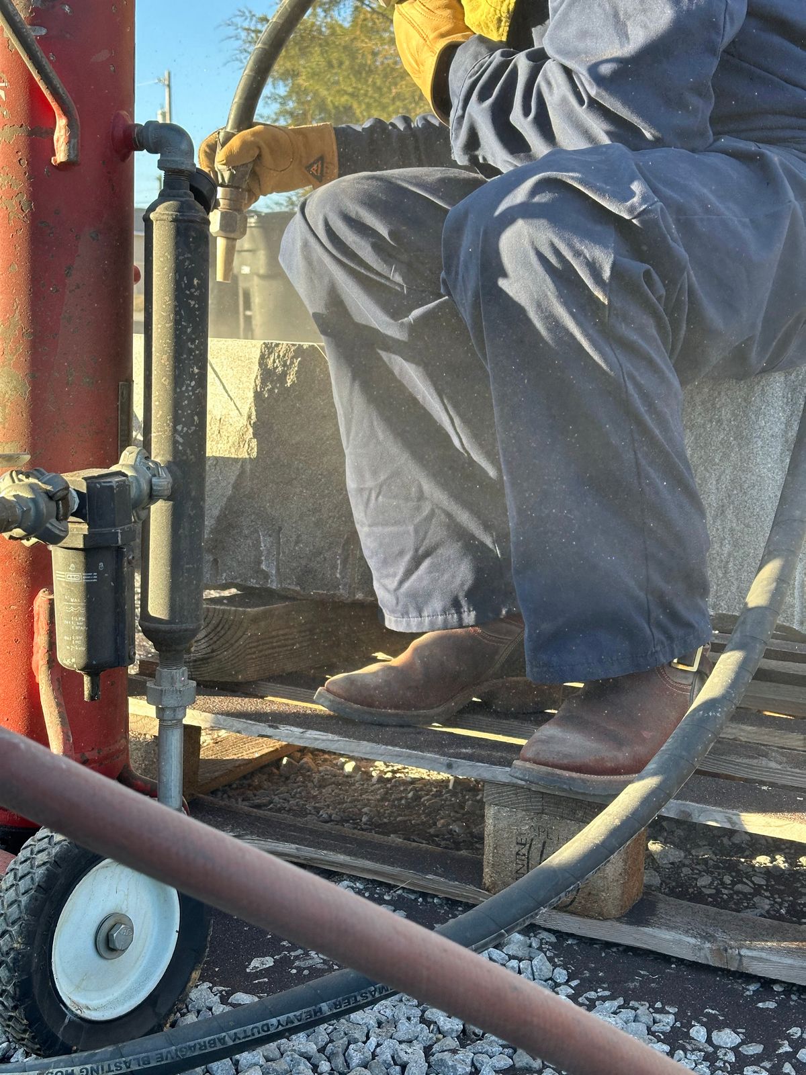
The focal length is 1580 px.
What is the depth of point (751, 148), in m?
1.52
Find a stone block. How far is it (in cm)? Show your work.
Pixel: (274, 474)
Opposite edges: (240, 341), (309, 594)
Size in the image = √((309 - 240)² + (594 - 341)²) = 262 px
True size ≈ 30.1 cm
Distance from the camera = focal length × true size / size in the image = 1580 × 30.1 / 262 = 181.5 cm
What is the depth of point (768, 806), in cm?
145.5
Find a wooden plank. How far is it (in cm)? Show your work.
Pixel: (348, 850)
Opposite edges: (191, 811), (479, 883)
Size in the image = √((479 - 191)² + (883 - 811)²) = 297 px
True size ≈ 30.0 cm
Distance from the camera = focal length × true size / size in the image = 1580 × 30.0 / 297 = 159.6 cm
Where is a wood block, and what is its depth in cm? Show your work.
Pixel: (285, 637)
Opposite edges: (195, 643), (410, 637)
Size in the image = √((410 - 195)² + (643 - 637)²) = 215 px
True size ≈ 24.3 cm
Distance from the camera = focal length × true size / size in the image = 1580 × 24.3 / 215 = 178.6 cm
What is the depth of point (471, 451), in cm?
167.8
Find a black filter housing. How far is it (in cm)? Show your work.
Pixel: (97, 580)
Opposite edges: (91, 699), (105, 471)
Size in the image = √((105 - 91)² + (699 - 471)²) = 228 px
True size ≈ 18.4 cm
Distance from the camera = focal length × true size / size in the image = 1580 × 18.4 / 228 = 127.5 cm
